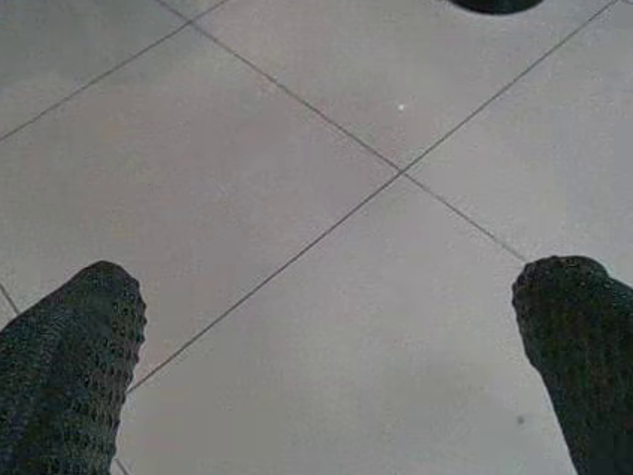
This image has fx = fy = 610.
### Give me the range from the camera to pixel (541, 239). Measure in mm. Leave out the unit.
830

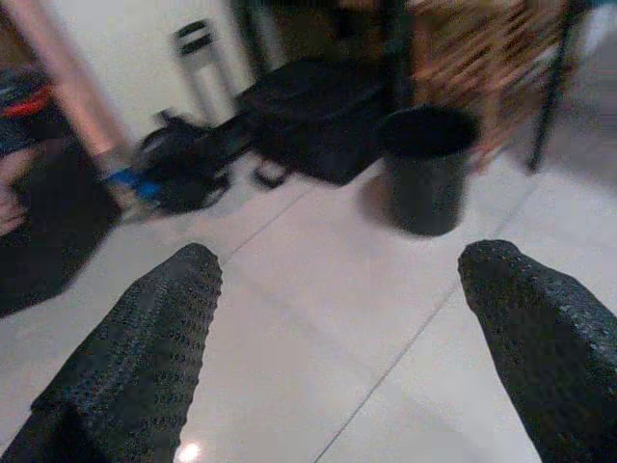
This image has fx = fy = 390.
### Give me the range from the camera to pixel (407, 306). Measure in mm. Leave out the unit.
858

